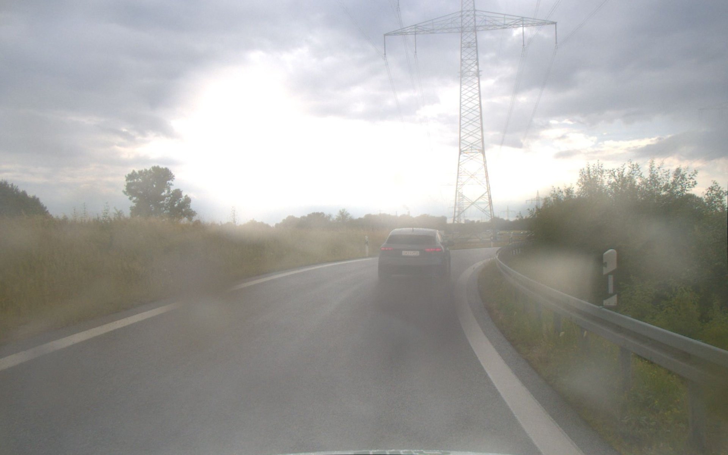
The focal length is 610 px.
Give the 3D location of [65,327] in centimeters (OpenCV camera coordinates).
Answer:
(-440, 143, 884)

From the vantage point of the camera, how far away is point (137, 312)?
10.3 metres

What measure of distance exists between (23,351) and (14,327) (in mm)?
2340

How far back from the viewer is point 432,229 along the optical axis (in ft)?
47.3

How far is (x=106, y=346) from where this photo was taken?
24.7 feet

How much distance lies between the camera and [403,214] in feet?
47.6

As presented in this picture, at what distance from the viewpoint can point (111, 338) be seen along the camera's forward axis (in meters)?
8.16

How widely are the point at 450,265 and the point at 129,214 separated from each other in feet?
67.1

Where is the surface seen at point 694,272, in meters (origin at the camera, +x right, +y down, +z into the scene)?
(6.86, 0.98, 12.94)

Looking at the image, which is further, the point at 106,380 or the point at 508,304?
the point at 508,304

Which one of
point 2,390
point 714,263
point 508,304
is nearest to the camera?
point 2,390

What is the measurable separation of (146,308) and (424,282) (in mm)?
6425

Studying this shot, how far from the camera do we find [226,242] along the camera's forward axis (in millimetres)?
28394

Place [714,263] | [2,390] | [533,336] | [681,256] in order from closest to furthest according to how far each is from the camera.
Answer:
[2,390] < [533,336] < [714,263] < [681,256]

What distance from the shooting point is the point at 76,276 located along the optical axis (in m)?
16.1

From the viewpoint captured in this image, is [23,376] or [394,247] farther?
[394,247]

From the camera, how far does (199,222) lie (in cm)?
3355

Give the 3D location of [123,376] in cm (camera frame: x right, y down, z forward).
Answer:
(-243, 143, 602)

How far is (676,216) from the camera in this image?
16.3 m

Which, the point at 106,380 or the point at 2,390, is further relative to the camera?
the point at 106,380

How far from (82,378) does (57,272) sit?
11614 millimetres

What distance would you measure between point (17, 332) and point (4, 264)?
6.82 metres

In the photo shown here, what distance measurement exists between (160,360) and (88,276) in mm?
11470
